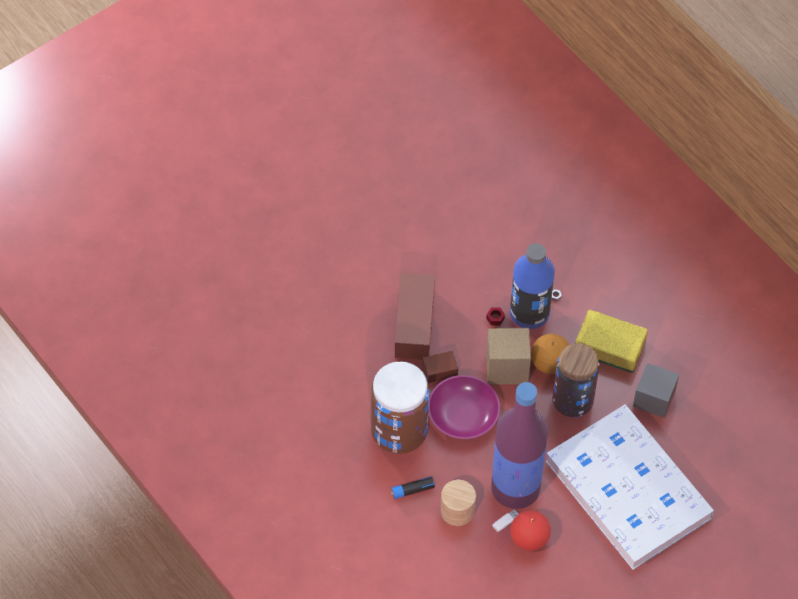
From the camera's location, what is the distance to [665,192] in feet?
13.140

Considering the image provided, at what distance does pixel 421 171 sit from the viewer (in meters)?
4.022

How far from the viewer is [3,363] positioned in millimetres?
4636

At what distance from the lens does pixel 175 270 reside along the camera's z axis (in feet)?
12.852

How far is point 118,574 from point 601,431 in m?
1.101

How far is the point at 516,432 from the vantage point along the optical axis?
11.563 feet

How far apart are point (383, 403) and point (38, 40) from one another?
172.6 centimetres

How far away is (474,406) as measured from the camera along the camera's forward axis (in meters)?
3.789

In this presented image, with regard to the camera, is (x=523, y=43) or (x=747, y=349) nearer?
(x=747, y=349)

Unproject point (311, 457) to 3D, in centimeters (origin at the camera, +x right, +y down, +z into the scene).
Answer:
(-13.5, 24.3, 374.5)

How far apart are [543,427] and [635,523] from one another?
24.0 centimetres

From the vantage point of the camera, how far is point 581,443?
373.0 cm

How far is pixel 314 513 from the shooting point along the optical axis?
3695mm

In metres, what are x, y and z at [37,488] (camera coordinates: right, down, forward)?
(-0.670, 0.351, 4.500)

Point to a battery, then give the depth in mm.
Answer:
(412,487), 3700 mm

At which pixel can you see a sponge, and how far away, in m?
[613,339], 3.815 m

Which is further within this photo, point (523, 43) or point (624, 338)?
point (523, 43)

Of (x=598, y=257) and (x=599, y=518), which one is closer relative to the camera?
(x=599, y=518)

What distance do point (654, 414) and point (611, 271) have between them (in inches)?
10.56
